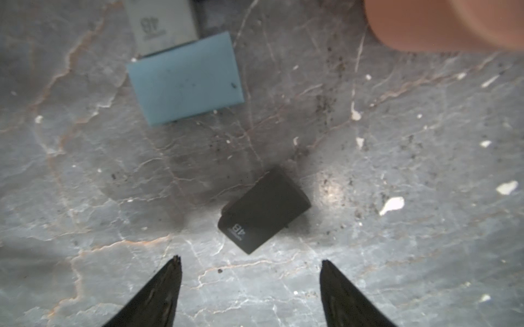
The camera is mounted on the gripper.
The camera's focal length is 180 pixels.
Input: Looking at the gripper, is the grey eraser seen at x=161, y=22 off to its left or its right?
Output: Left, that's it.
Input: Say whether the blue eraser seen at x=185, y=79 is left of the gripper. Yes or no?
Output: yes
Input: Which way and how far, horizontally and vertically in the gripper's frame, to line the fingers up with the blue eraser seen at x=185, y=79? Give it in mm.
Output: Move the gripper 29 millimetres left and 83 millimetres up.
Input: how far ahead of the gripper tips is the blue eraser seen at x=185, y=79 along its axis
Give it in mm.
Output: Roughly 22 millimetres ahead of the tips.
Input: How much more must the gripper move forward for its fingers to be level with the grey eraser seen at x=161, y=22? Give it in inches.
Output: Approximately 1 inch.
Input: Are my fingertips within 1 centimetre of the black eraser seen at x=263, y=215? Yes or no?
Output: no
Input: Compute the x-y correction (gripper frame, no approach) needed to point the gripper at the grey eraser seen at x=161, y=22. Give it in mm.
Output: It's 36 millimetres left and 102 millimetres up.
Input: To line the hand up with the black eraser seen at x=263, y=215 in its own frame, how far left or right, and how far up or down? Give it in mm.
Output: You'd move 5 millimetres right and 22 millimetres up.
